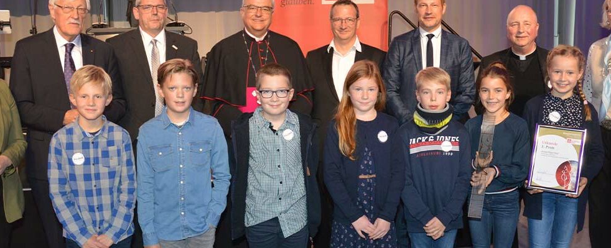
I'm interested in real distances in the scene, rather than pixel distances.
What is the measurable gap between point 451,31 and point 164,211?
421cm

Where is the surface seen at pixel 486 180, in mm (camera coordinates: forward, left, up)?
(2992, -892, -279)

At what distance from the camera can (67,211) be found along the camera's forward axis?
2.74m

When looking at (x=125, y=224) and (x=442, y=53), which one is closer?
(x=125, y=224)

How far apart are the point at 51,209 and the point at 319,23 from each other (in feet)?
11.4

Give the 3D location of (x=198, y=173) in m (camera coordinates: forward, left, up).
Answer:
(2.82, 0.50, -0.23)

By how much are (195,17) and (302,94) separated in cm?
559

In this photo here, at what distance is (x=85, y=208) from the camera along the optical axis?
277 cm

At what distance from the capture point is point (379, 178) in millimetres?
2928

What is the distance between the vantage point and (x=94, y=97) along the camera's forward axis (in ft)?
9.09

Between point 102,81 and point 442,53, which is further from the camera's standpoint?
point 442,53

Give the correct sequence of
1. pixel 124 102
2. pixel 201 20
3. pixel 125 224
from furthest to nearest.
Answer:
pixel 201 20, pixel 124 102, pixel 125 224

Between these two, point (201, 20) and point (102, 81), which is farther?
point (201, 20)

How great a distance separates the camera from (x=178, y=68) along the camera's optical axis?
9.27 ft

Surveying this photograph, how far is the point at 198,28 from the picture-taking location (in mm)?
8831

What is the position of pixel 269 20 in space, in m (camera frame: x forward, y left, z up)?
(3.56, 0.21, 0.60)

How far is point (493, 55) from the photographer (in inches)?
147

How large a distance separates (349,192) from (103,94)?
1.25m

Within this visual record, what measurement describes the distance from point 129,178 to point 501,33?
25.1 feet

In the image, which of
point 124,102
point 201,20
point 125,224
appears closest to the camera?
point 125,224

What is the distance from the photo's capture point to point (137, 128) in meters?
3.49

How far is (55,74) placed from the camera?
10.3 feet

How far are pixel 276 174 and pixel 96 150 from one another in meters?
0.83
